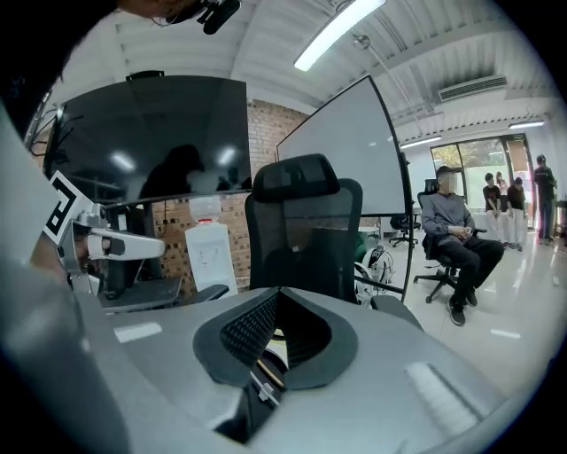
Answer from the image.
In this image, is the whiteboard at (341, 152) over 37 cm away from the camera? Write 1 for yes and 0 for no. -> 1
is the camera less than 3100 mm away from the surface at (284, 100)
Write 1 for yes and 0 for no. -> 1
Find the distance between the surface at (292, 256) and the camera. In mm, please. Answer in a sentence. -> The surface at (292, 256) sits 494 mm from the camera.
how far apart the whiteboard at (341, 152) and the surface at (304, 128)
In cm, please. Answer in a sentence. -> The whiteboard at (341, 152) and the surface at (304, 128) are 47.2 cm apart.
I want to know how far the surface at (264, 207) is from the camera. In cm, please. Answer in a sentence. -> The camera is separated from the surface at (264, 207) by 55.0 cm.
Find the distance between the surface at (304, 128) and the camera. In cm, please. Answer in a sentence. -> From where the picture was taken, the surface at (304, 128) is about 99.3 cm away.
